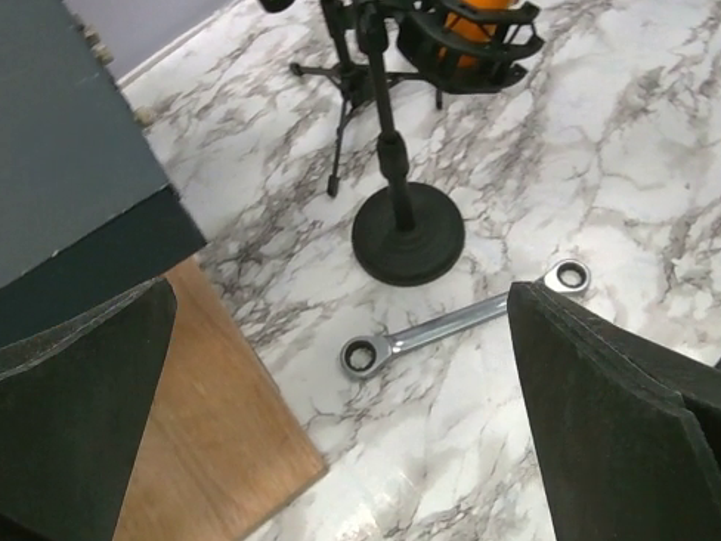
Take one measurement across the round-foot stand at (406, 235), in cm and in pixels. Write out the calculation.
Actual span ≈ 10.8 cm
Opposite edges: (352, 235), (464, 235)
Span in pixels = 464 - 352 = 112 px
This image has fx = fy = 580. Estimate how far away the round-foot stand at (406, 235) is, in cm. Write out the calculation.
Distance from the camera = focal length × actual span / span in pixels = 580 × 10.8 / 112 = 55.9 cm
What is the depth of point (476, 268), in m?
0.541
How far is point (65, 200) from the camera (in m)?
0.231
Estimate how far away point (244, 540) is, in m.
0.454
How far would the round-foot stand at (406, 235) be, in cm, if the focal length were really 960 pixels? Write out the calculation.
Distance from the camera = focal length × actual span / span in pixels = 960 × 10.8 / 112 = 92.6 cm
